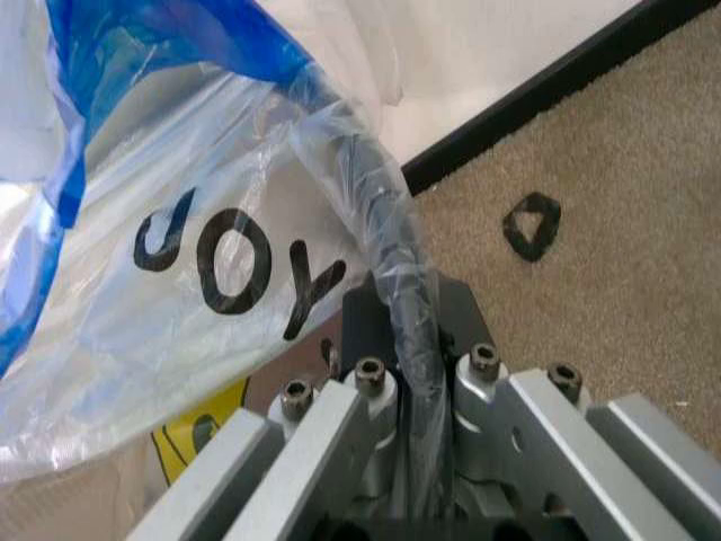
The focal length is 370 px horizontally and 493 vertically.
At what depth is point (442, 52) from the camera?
0.403 meters

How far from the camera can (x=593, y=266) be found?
401mm

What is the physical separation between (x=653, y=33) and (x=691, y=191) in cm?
15.2

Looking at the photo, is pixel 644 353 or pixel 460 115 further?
pixel 460 115

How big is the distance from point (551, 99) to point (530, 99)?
0.092 feet

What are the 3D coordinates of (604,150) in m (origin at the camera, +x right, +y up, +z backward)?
(0.293, 0.109, -0.428)

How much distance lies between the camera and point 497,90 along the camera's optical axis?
17.69 inches

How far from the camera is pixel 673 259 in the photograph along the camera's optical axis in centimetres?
37.0

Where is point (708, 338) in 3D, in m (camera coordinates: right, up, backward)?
(0.333, -0.046, -0.343)

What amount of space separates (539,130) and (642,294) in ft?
0.630

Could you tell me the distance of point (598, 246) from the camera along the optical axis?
1.324 ft

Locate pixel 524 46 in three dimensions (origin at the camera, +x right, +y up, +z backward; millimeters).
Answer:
(193, 195, -416)

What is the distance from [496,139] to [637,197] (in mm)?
168

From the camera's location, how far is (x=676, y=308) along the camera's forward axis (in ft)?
1.176

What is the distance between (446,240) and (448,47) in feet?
0.595

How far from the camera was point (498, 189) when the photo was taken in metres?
0.479

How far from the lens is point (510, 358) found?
41.6 centimetres

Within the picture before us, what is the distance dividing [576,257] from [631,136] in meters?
0.125

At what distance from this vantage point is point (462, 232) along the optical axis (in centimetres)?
48.8

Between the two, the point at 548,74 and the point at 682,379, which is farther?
the point at 548,74

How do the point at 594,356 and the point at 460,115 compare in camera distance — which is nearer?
the point at 594,356
